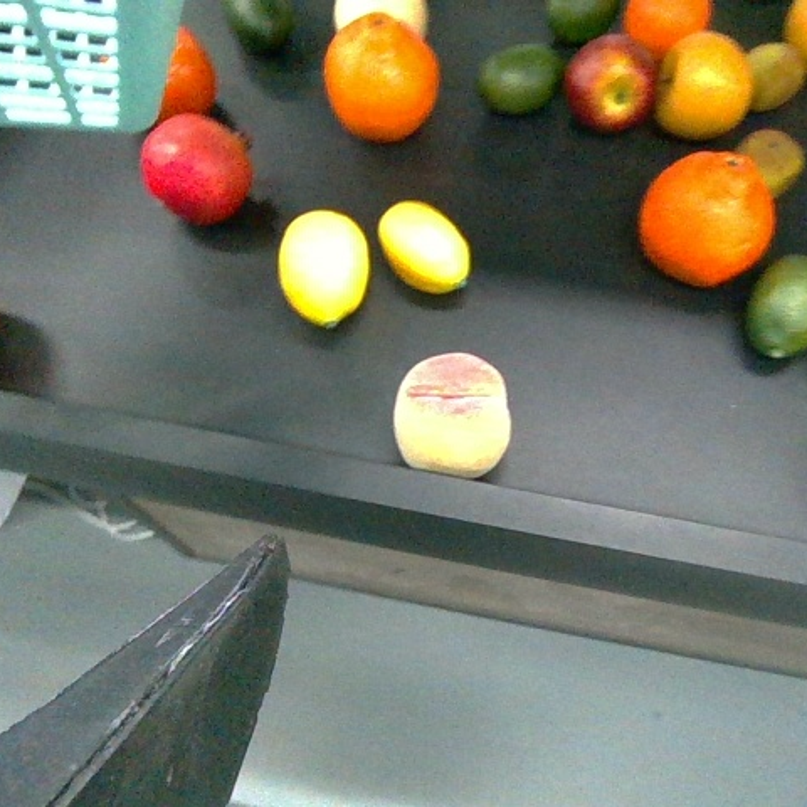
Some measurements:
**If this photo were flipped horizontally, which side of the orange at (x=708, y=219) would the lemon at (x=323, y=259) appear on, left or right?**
right

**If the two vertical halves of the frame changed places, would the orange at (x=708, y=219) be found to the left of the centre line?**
yes

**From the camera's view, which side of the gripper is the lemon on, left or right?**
left

